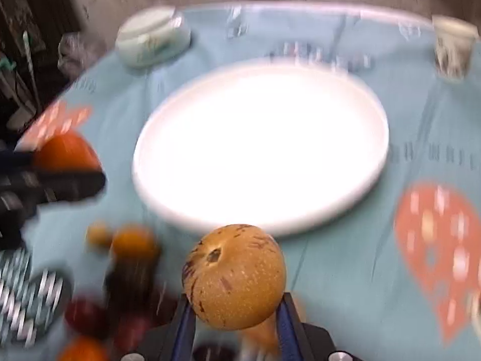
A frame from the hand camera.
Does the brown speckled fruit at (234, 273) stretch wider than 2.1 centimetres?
yes

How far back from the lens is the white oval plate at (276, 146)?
about 30.4 centimetres

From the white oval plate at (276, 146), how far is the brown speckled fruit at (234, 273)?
about 22.3 centimetres

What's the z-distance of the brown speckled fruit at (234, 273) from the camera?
about 10.7 centimetres

